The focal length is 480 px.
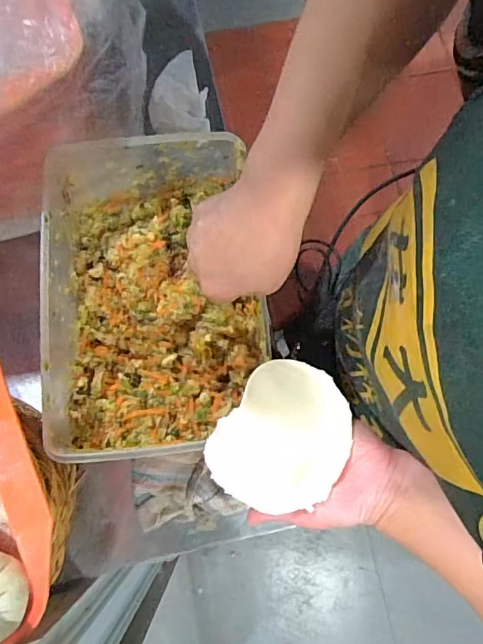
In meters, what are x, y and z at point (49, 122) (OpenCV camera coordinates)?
(-0.174, -0.181, 0.441)

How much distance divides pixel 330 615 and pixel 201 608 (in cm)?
34.5

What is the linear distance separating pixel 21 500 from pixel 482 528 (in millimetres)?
309

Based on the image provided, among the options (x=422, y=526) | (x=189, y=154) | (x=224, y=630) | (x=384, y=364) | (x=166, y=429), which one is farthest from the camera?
(x=224, y=630)

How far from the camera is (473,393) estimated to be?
227mm

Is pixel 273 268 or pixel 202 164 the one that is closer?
pixel 273 268

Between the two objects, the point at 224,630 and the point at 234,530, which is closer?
the point at 234,530

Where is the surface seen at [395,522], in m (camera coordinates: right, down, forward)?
(0.114, 0.149, 0.359)

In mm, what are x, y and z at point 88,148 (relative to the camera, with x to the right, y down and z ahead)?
(-144, -164, 457)

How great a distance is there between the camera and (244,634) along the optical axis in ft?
4.227

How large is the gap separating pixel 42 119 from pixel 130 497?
37.2 centimetres

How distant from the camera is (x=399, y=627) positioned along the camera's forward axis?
4.244 ft

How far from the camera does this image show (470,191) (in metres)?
0.221

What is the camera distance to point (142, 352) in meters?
0.509

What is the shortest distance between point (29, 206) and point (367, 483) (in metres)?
0.438

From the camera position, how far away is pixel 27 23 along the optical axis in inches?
15.92

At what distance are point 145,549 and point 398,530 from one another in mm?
259

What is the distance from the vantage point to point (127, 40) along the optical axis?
1.598ft

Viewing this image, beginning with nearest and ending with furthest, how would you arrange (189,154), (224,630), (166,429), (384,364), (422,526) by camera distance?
(384,364), (422,526), (166,429), (189,154), (224,630)

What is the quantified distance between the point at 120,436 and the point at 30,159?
0.283 m

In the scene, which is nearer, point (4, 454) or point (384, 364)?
point (384, 364)

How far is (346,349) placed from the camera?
419 millimetres

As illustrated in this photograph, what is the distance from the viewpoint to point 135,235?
0.476m
